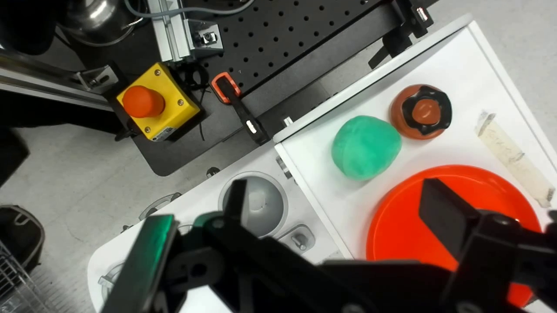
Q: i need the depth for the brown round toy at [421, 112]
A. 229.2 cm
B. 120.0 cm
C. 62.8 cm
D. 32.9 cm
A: D
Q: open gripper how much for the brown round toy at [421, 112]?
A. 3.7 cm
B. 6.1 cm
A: B
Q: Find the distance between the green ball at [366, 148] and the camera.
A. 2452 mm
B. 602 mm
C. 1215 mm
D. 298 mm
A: D
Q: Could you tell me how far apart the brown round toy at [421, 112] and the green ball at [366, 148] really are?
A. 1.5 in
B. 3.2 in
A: B
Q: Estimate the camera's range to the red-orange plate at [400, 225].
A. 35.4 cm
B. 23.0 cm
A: A
